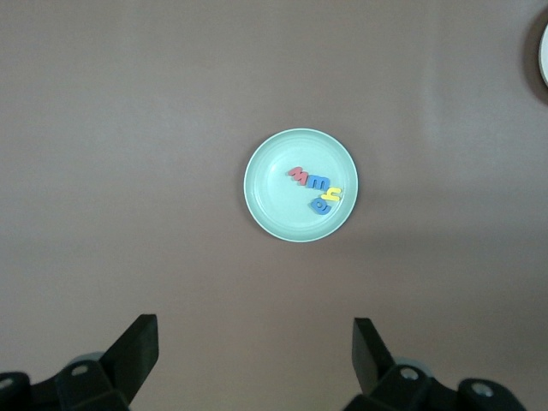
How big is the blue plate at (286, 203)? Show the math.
Physical size: about 19.9 cm
Edge pixels: (300, 128), (300, 241)
Size in pixels = 241 - 128 = 113 px
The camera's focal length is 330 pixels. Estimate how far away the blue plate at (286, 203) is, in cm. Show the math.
Distance = focal length * physical size / size in pixels = 330 * 19.9 / 113 = 58.1 cm
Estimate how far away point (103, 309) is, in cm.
63.7
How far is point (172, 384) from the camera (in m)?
0.660
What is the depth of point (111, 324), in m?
0.642
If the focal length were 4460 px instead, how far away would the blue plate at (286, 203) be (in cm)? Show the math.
Distance = focal length * physical size / size in pixels = 4460 * 19.9 / 113 = 785.4 cm
